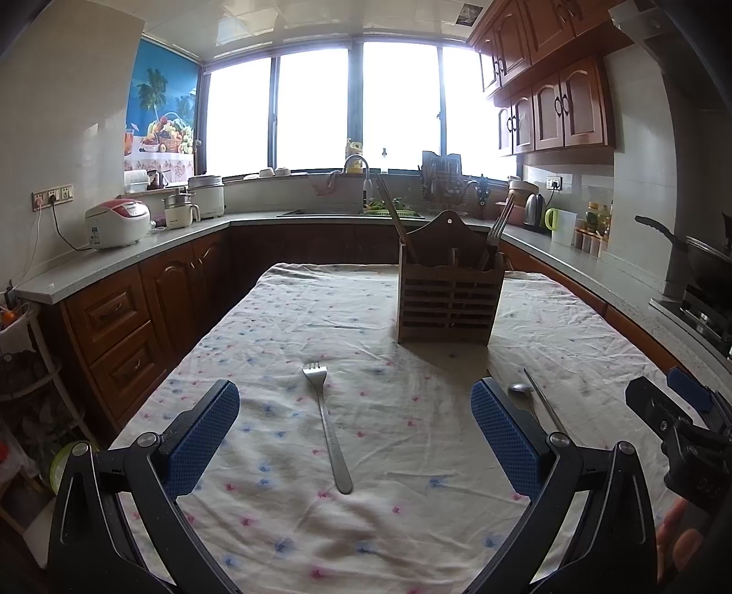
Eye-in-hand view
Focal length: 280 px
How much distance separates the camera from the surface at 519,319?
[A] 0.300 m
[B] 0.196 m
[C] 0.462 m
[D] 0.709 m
C
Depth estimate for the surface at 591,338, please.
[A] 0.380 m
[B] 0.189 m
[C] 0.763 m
A
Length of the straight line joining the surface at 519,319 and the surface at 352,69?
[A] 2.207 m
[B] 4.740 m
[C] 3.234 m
A
